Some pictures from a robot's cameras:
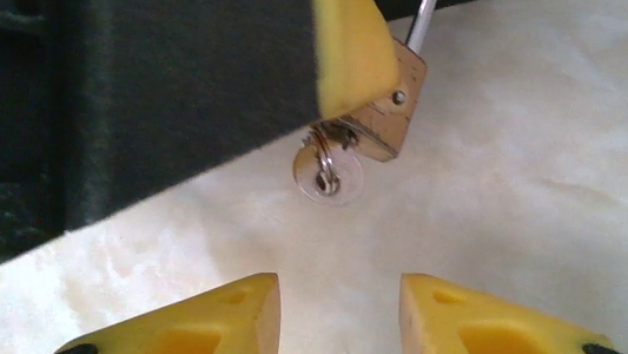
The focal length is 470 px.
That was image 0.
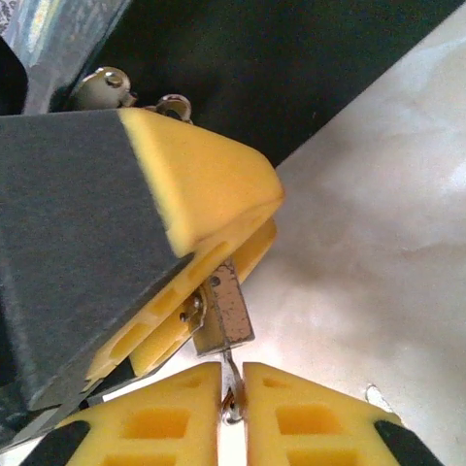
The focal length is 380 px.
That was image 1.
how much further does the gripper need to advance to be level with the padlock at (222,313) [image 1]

about 0.007 meters

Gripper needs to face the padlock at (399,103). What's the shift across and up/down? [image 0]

0.013 meters right, then 0.032 meters up

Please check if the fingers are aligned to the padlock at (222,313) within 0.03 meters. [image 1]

yep

